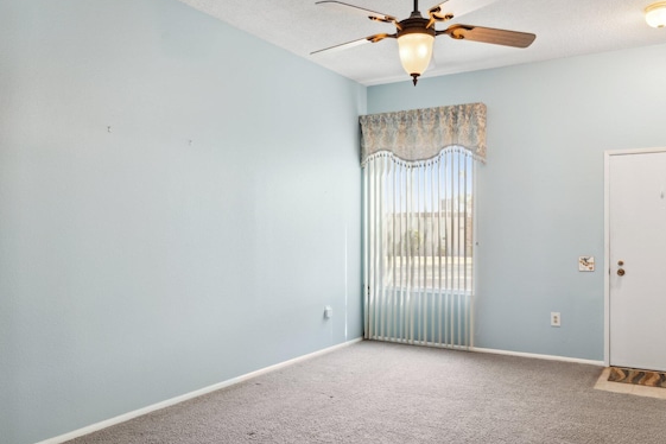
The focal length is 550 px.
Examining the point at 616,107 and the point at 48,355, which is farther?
the point at 616,107

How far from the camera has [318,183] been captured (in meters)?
5.10

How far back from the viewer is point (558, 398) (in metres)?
3.71

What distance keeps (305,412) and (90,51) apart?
252cm

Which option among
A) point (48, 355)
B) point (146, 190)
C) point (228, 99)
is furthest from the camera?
point (228, 99)

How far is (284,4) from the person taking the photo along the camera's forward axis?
371 centimetres

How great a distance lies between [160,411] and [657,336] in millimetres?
3858

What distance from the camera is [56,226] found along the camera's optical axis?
9.77 ft

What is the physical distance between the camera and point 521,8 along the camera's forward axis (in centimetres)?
372

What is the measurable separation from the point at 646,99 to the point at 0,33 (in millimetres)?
4578

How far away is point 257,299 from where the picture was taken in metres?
4.33

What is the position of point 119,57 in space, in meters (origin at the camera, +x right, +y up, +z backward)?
(-1.29, 0.99, -3.33)

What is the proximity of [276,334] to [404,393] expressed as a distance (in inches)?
48.2

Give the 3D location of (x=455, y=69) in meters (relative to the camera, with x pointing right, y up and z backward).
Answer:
(1.17, 1.45, -5.20)

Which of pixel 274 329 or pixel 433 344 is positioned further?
pixel 433 344

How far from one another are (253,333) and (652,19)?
3.62m

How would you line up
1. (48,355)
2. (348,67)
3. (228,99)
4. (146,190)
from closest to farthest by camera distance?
1. (48,355)
2. (146,190)
3. (228,99)
4. (348,67)

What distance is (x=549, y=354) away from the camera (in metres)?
4.85

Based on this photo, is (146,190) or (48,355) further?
(146,190)

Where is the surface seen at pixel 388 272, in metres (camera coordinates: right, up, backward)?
(0.58, -0.52, -5.62)

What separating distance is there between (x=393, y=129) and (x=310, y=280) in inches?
70.6

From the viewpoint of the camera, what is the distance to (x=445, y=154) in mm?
5281

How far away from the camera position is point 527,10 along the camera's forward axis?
147 inches
